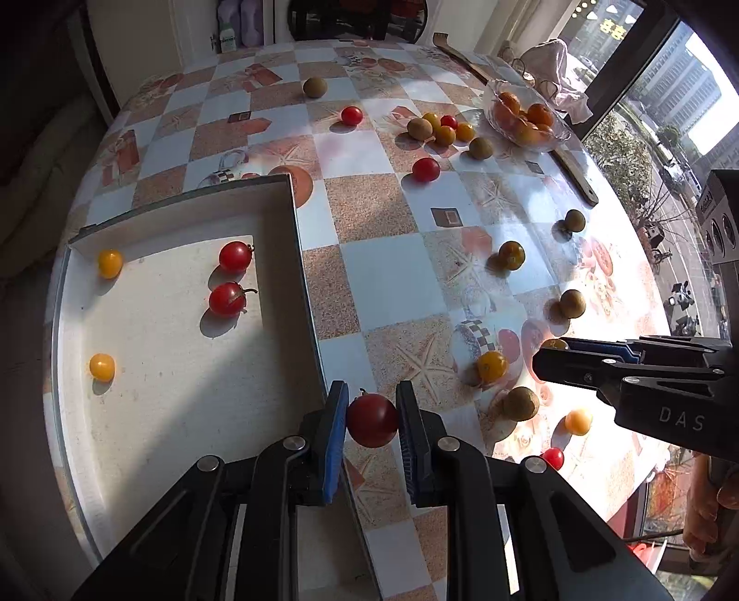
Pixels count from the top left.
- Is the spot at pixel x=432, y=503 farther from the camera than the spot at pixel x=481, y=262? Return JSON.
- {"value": false}
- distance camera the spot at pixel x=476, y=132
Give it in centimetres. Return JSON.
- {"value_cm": 27.4}
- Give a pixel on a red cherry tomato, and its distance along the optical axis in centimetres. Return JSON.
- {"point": [372, 420], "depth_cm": 10.7}
